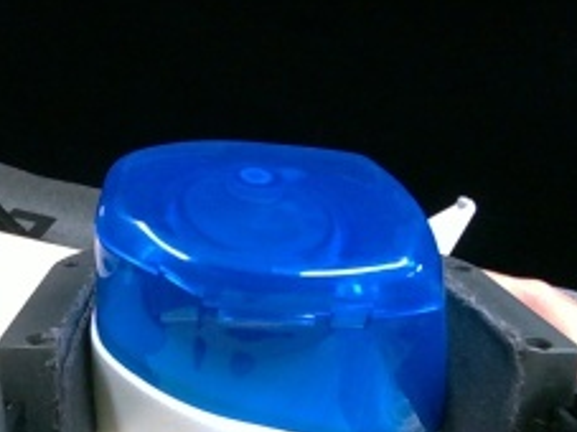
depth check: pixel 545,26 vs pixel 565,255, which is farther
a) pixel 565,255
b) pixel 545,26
a) pixel 565,255
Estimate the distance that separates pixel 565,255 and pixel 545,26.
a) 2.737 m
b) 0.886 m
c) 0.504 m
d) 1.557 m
c) 0.504 m
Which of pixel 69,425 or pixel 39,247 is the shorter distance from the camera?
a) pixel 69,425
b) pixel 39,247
a) pixel 69,425
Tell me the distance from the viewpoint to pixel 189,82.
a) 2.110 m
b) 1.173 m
b) 1.173 m
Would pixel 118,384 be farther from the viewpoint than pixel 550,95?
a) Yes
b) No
b) No
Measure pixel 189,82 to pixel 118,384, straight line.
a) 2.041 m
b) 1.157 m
b) 1.157 m
